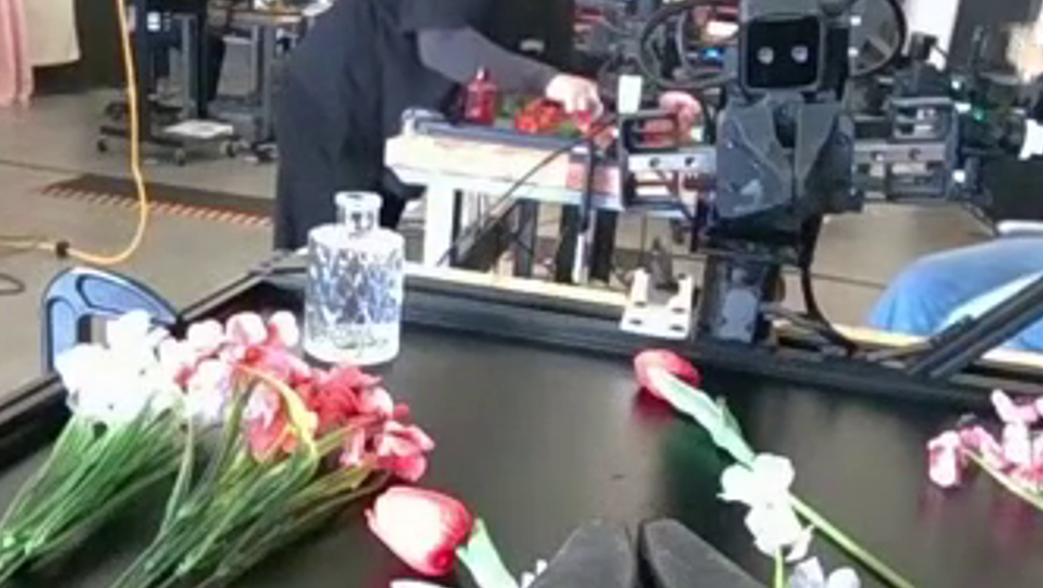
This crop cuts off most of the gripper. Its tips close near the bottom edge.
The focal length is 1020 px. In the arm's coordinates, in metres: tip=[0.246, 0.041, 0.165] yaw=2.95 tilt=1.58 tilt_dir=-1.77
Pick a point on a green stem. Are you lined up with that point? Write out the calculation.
Green stem: pixel (900, 586)
Where the gripper would land if lowered vertically: below the image
Gap right in the image ≈ 0.169 m
Gap up in the image ≈ 0.318 m
Image right, in the arm's axes = (cos(yaw), sin(yaw)) = (cos(2.95), sin(2.95)) = (-0.982, 0.190)
Image up, in the arm's axes = (-sin(yaw), cos(yaw)) = (-0.190, -0.982)
Move = gap right × image right + gap up × image up = 0.169 × (-0.982, 0.190) + 0.318 × (-0.190, -0.982) = (-0.226, -0.280) m
New position = tip + move = (0.246, 0.041) + (-0.226, -0.280) = (0.020, -0.239) m
Distance to move = √((-0.226)² + (-0.280)²) = 0.360 m
Lined up (within 0.02 m)? 0.360 ≥ 0.02, so no
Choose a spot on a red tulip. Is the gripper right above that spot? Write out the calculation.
Red tulip: pixel (419, 517)
Where the gripper would land if lowered vertically: below the image
Gap right in the image ≈ -0.053 m
Gap up in the image ≈ 0.299 m
Image right, in the arm's axes = (cos(yaw), sin(yaw)) = (cos(2.95), sin(2.95)) = (-0.982, 0.190)
Image up, in the arm's axes = (-sin(yaw), cos(yaw)) = (-0.190, -0.982)
Move = gap right × image right + gap up × image up = -0.053 × (-0.982, 0.190) + 0.299 × (-0.190, -0.982) = (-0.005, -0.304) m
New position = tip + move = (0.246, 0.041) + (-0.005, -0.304) = (0.241, -0.263) m
Distance to move = √((-0.005)² + (-0.304)²) = 0.304 m
Lined up (within 0.02 m)? 0.304 ≥ 0.02, so no
